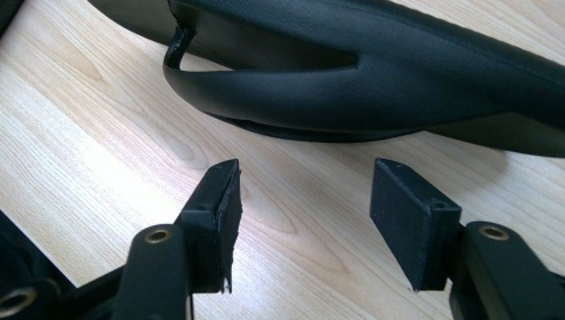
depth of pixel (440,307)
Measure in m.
0.173 m

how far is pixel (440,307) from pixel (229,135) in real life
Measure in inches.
6.9 in

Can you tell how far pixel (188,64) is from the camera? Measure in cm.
22.9 cm

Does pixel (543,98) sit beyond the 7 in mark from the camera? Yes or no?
No

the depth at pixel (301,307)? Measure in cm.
18.1 cm

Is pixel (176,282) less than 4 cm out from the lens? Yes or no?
No

